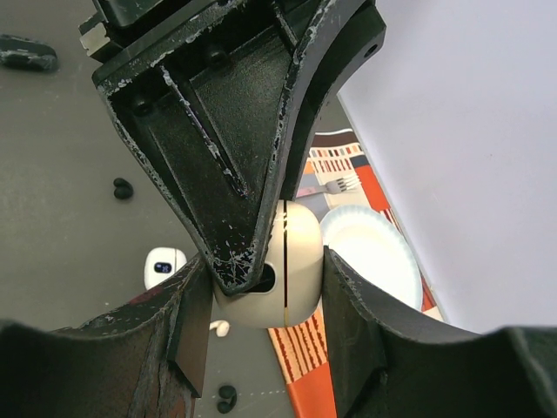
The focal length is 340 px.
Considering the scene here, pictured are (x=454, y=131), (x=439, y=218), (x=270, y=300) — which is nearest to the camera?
(x=270, y=300)

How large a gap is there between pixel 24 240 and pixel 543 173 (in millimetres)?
659

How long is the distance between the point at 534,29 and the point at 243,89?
56.3 centimetres

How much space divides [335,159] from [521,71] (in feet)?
1.000

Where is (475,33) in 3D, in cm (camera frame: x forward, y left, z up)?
(53.2, -31.1, 28.1)

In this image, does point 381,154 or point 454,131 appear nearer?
point 454,131

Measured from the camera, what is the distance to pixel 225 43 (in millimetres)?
105

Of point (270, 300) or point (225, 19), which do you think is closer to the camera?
point (225, 19)

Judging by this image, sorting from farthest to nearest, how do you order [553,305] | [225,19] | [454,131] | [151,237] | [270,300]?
[454,131]
[553,305]
[151,237]
[270,300]
[225,19]

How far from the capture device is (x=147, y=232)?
40.2 centimetres

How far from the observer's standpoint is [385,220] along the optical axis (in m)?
0.567

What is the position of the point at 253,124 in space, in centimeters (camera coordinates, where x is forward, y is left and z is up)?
(11.1, 0.8, 2.8)

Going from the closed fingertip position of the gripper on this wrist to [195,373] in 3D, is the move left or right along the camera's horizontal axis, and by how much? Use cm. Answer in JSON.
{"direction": "left", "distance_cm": 2.1}

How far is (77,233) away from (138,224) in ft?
0.209

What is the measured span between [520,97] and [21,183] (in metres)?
0.658

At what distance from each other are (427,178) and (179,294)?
61.8 cm

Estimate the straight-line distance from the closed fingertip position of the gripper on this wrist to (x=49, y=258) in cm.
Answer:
29.9

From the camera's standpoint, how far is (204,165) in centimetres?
11.5

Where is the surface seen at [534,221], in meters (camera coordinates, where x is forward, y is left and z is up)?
(0.503, -0.383, -0.015)

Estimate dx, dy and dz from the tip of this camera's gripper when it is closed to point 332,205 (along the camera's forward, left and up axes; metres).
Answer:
(0.427, -0.096, 0.032)

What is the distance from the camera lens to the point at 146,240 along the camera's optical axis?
1.303ft

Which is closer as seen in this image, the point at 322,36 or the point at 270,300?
the point at 322,36

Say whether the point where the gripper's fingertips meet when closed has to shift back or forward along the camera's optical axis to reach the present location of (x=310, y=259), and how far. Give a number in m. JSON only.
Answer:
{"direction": "back", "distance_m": 0.021}

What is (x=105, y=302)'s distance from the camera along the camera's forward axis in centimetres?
35.0

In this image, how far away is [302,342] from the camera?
43.7cm

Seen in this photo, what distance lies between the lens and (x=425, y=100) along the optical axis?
2.006 ft

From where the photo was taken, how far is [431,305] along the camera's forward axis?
564mm
